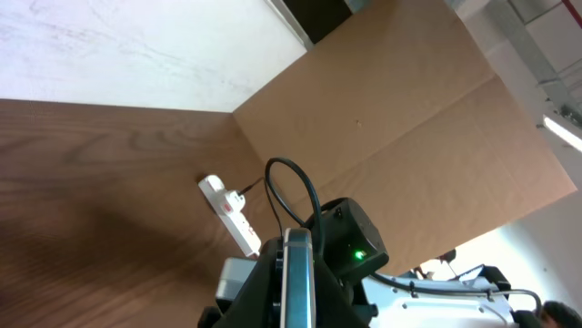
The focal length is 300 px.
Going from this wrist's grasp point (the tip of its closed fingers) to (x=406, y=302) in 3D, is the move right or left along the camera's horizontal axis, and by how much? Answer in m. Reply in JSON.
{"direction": "right", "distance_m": 0.121}

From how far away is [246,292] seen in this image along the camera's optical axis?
0.067m

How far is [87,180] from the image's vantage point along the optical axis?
1.473 feet

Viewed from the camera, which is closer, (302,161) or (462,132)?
(462,132)

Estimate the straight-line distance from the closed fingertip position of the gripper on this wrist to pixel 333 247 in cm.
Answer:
16.3

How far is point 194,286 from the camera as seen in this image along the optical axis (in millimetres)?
505

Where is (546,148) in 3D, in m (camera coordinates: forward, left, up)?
(0.828, -0.716, 0.043)

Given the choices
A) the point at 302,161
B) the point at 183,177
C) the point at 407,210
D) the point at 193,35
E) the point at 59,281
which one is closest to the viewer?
the point at 59,281

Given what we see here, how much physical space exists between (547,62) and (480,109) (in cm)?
252.8

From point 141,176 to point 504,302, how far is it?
58.1 centimetres

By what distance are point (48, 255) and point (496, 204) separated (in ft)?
3.469

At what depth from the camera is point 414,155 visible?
0.937m

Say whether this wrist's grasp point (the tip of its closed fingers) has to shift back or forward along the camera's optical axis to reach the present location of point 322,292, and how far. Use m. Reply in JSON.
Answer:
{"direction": "back", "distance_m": 0.027}

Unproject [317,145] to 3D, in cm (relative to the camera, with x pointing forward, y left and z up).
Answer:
(102.6, -8.5, 6.5)

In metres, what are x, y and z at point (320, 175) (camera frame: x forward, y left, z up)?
(1.039, -0.095, -0.039)

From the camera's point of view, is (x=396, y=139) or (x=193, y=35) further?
(x=396, y=139)

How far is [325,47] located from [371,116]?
26.9cm

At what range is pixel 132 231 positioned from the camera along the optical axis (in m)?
0.464

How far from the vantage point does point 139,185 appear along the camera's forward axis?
53.2 centimetres

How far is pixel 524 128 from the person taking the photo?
0.836 m

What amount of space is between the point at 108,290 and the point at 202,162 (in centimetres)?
40.7

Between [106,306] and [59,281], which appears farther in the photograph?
[106,306]

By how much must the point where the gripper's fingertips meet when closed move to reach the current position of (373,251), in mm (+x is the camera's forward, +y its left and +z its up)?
(146, -66, -38)

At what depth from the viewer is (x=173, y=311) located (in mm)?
445

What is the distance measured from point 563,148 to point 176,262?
3565 mm

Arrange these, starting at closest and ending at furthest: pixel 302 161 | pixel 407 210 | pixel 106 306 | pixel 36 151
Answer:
pixel 106 306
pixel 36 151
pixel 407 210
pixel 302 161

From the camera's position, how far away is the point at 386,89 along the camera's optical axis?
0.928 metres
